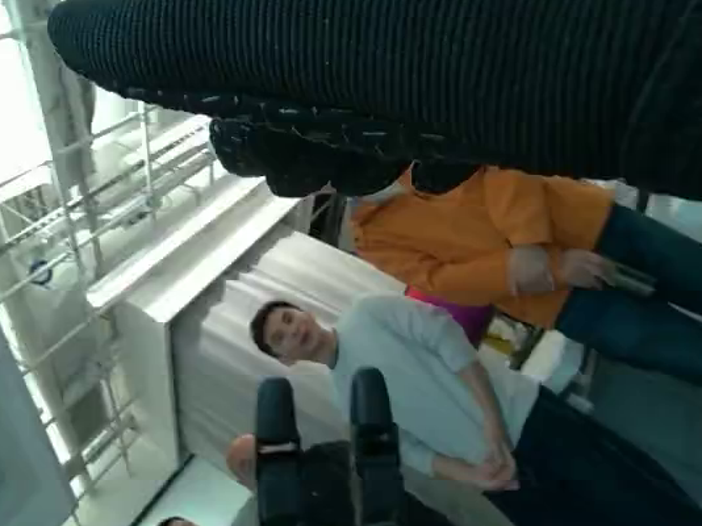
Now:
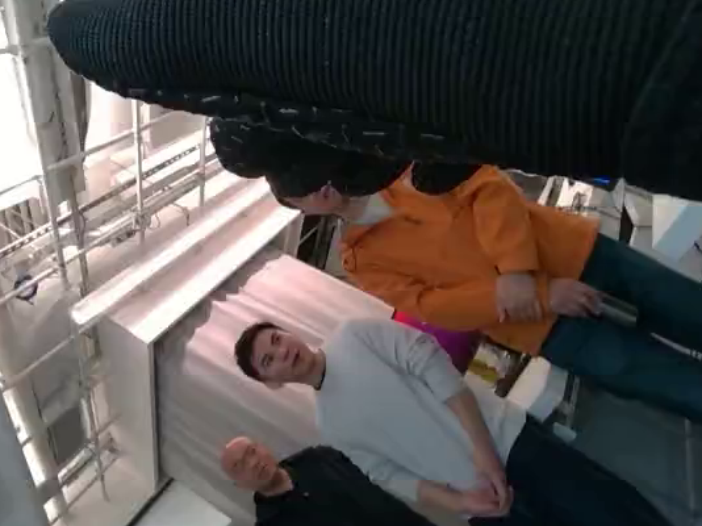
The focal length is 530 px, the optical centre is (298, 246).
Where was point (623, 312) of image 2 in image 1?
[640, 282]
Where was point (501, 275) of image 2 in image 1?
[513, 248]
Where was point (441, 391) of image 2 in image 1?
[455, 366]
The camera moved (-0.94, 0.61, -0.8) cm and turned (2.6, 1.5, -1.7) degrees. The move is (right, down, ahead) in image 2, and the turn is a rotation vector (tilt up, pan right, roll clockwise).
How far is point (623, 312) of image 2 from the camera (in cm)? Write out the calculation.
In image 1: (640, 282)
Lens distortion: small
Without the rotation = (640, 282) rotated by (-2.6, -1.5, 1.7) degrees = (621, 315)
Shift in y = 315 - 312 = 3 px, too small to triangulate
Estimated depth: about 107.3 cm
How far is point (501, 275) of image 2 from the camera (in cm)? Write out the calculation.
In image 1: (513, 248)
Lens distortion: small
Without the rotation = (513, 248) rotated by (-2.6, -1.5, 1.7) degrees = (497, 278)
Shift in x = 497 - 501 = -4 px, too small to triangulate
Estimated depth: about 109.8 cm
